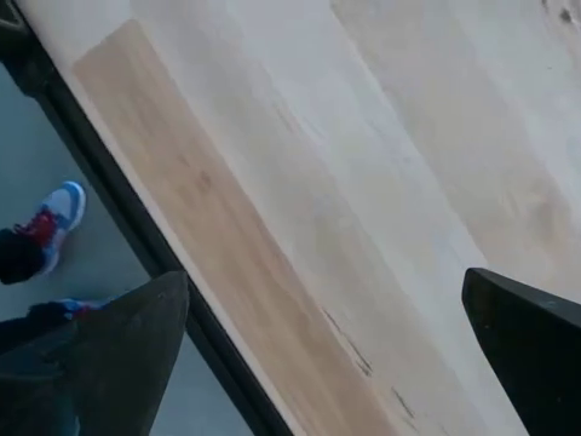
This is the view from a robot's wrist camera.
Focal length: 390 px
From where the picture was taken, the surface at (393,42) is about 188 mm away.
The depth at the surface at (285,360) is 216 mm.
Checking the surface at (416,151) against the surface at (59,189), the farther from the camera turns out to be the surface at (59,189).
Of the surface at (118,149) and the surface at (34,167), the lower depth value goes to the surface at (118,149).
From the viewpoint of this photo, the surface at (347,384) is 213 mm away.
Between the surface at (416,151) and the surface at (393,42), the distance is 54 mm.
The Euclidean distance from the surface at (34,167) to the surface at (118,149) measures 1044 mm.
